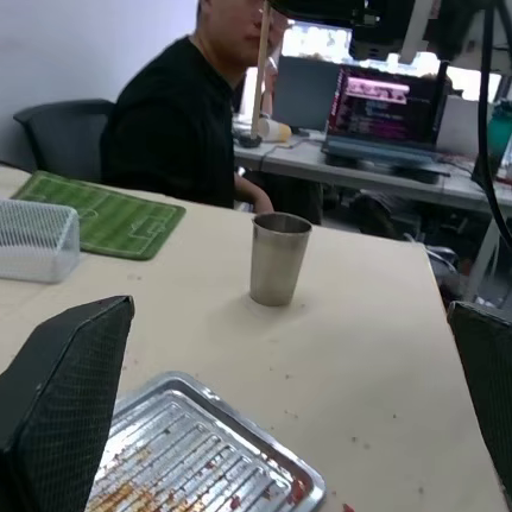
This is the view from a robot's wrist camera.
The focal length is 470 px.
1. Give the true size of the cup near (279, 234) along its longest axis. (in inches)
3.9 inches.
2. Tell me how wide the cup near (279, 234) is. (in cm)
5.3 centimeters.
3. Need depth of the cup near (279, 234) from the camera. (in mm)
458 millimeters.
